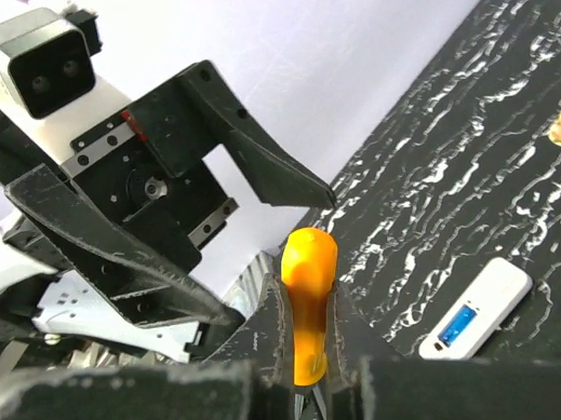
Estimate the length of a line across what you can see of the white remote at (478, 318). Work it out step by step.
Real size ~ 4.7 cm
Endpoints: (457, 301), (493, 330)
Size in pixels = sqrt((493 - 457)**2 + (330 - 301)**2) = 46 px
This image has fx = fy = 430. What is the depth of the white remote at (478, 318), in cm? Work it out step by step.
Depth = focal length * real size / size in pixels = 430 * 4.7 / 46 = 43.9 cm
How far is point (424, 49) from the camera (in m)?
0.78
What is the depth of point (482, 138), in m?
0.56
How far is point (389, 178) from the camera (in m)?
0.68
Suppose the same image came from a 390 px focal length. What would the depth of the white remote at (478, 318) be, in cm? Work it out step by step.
Depth = focal length * real size / size in pixels = 390 * 4.7 / 46 = 39.8 cm
